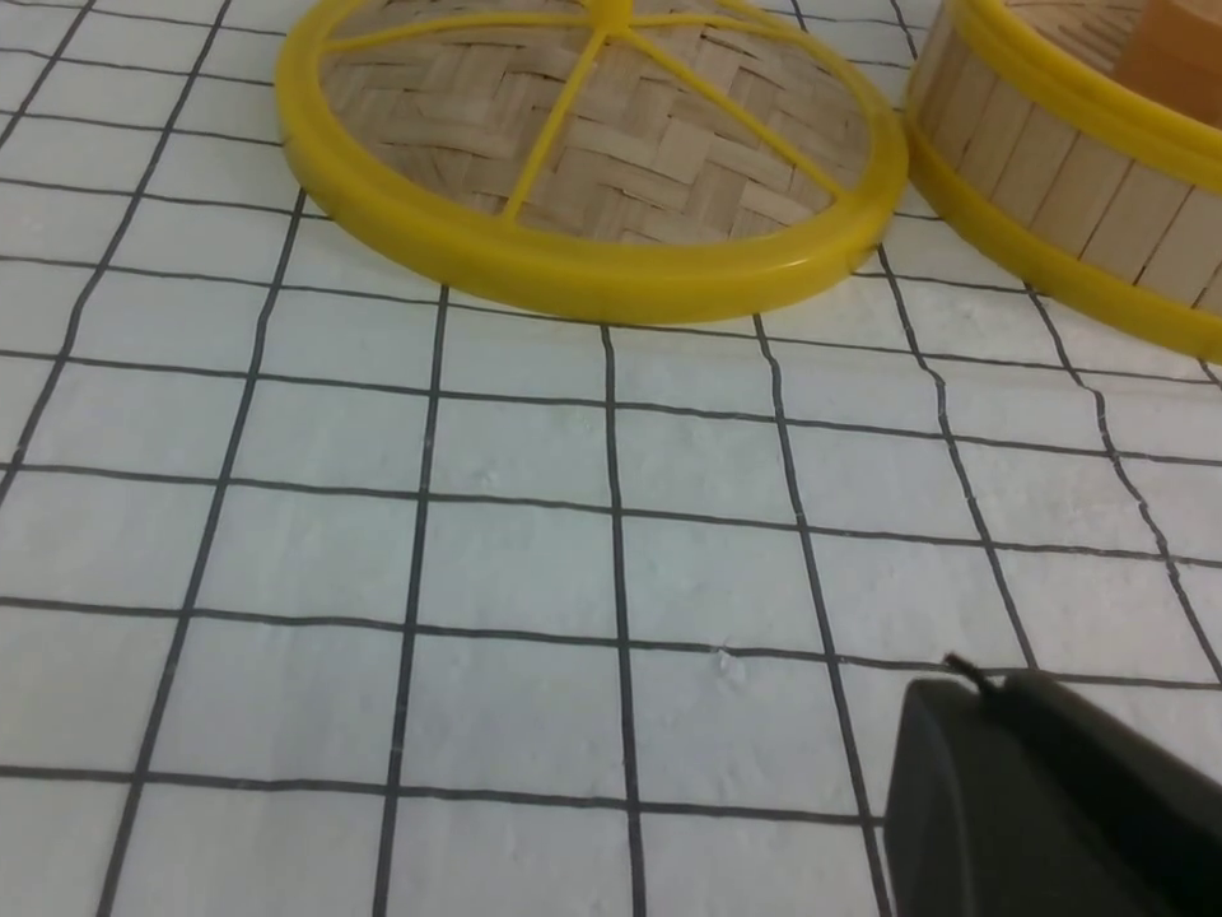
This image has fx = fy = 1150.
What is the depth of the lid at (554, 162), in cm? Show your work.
Actual size ≈ 21.0 cm
Opposite edges: (288, 162), (906, 162)
Apparent size = 906 - 288 = 618 px
Distance from the camera = focal length · actual size / apparent size = 1150 · 21.0 / 618 = 39.1 cm
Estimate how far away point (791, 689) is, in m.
0.252
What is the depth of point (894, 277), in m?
0.374
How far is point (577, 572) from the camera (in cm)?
26.8
